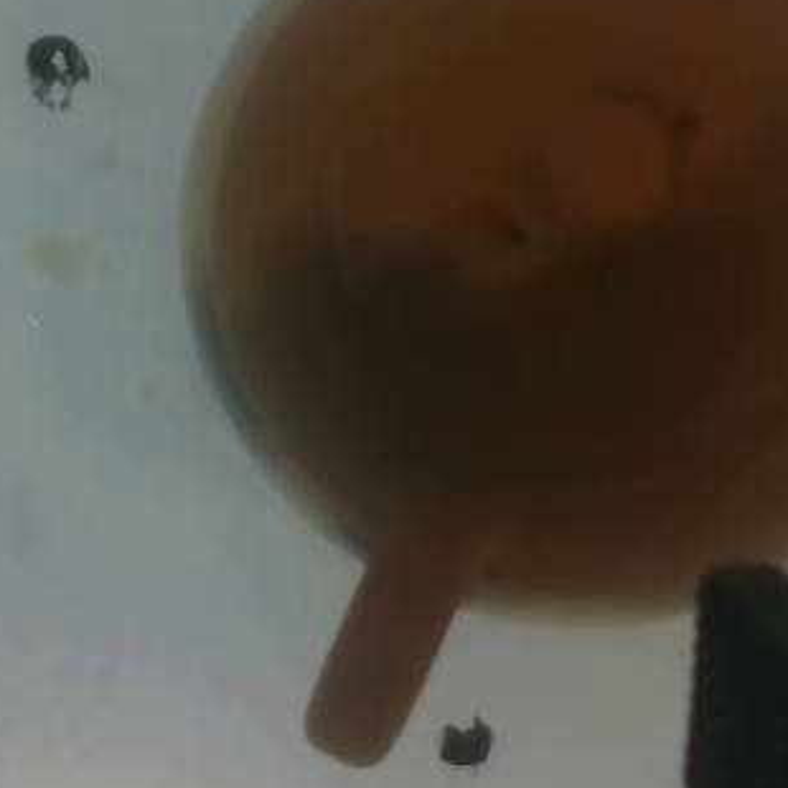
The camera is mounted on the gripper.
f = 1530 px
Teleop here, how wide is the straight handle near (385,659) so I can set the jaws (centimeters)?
1.1 cm.
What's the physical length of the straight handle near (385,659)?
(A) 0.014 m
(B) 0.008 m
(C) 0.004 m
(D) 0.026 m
D
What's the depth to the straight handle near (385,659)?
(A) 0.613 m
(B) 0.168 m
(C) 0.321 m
B
